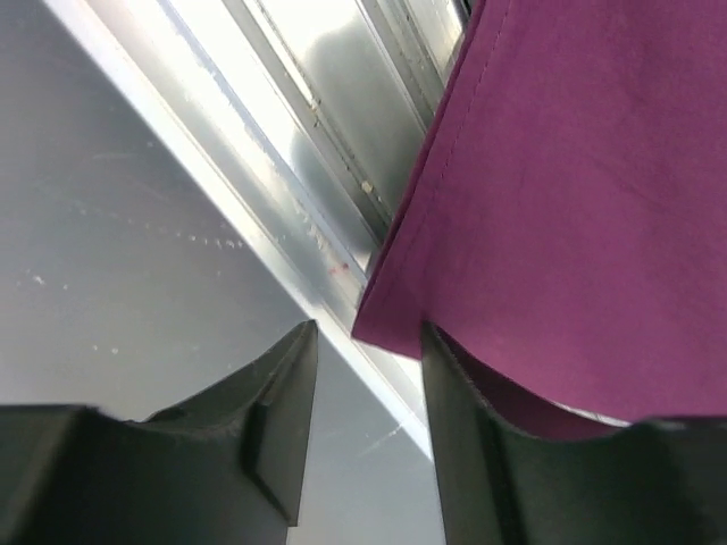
Is the separation between the purple cloth @ (559,235) and the tool tip below 10 centimetres?
=> yes
